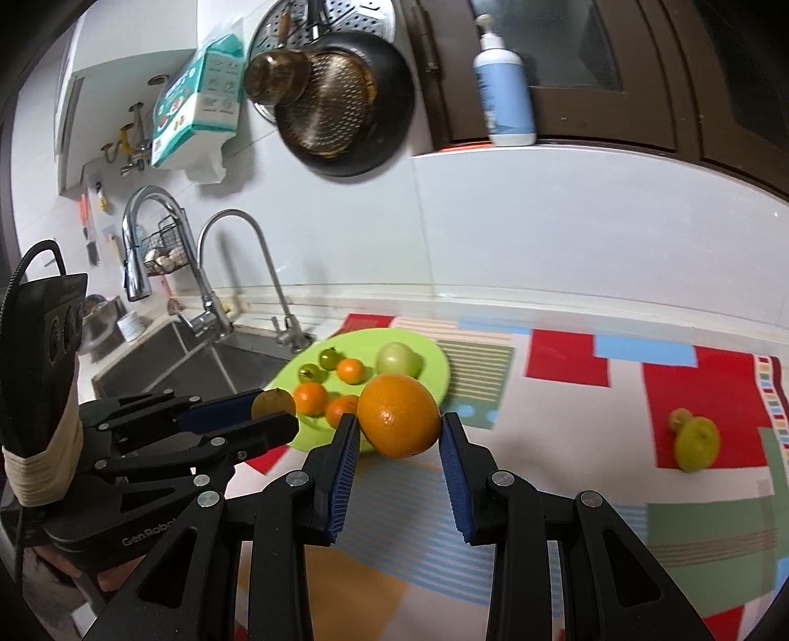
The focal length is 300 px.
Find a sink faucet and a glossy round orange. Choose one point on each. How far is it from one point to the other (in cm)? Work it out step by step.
Sink faucet: at (294, 337), depth ≈ 49.7 cm
Glossy round orange: at (398, 414), depth ≈ 10.9 cm
Gap in the image plane ≈ 18.0 cm
Depth gap = 49.7 − 10.9 = 38.8 cm
Total distance = √(gap in the image plane² + depth gap²) = √(18.0² + 38.8²) = 42.8 cm
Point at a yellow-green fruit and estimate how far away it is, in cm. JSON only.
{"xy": [272, 401], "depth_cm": 16.1}
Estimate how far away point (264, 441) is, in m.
0.137
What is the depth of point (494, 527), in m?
0.063
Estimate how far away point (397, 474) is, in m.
0.254
